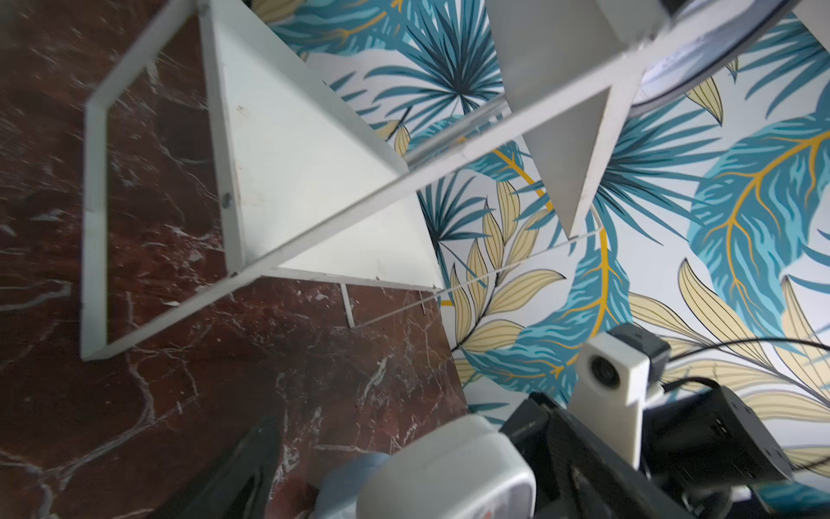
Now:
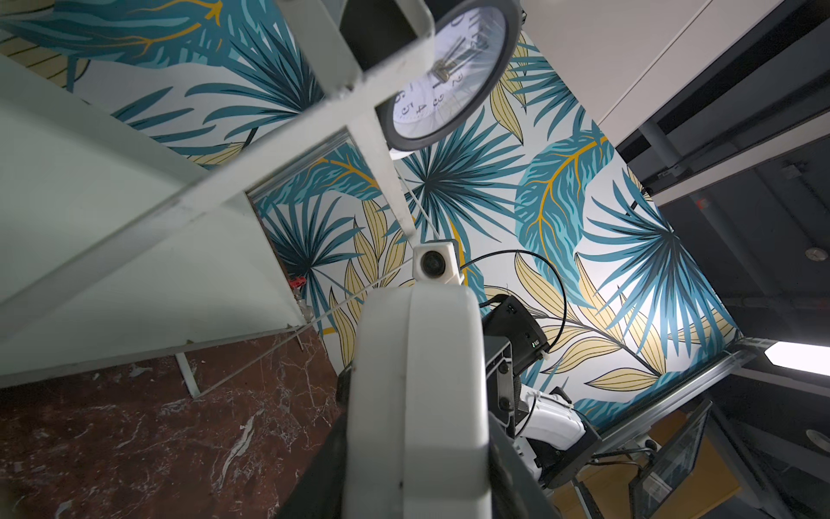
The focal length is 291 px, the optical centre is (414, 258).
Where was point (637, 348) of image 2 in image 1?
out of view
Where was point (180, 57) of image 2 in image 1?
[366, 44]
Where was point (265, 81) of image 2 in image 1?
[427, 61]
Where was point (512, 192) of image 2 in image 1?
[692, 185]
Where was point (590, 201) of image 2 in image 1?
[827, 207]
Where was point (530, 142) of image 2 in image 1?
[733, 122]
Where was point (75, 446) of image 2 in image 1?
[287, 337]
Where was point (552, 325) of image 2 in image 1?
[721, 360]
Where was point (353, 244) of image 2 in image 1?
[481, 224]
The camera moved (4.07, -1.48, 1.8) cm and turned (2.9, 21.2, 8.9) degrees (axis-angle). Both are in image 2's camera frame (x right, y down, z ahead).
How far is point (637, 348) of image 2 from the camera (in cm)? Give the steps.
In image 1: out of view, so can't triangulate
Estimated depth: about 74.3 cm
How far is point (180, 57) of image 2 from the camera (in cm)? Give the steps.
In image 1: (366, 44)
Lens distortion: small, but non-square pixels can throw off triangulation
Estimated depth: about 49.5 cm
